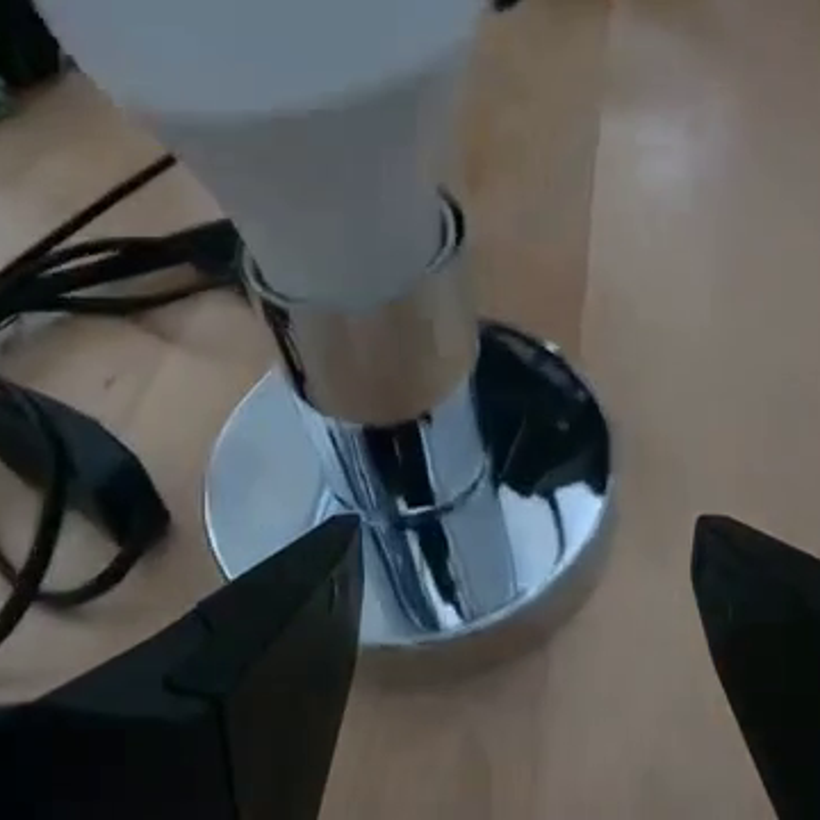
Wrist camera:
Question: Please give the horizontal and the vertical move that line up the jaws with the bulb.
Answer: left 2.9cm, up 6.2cm

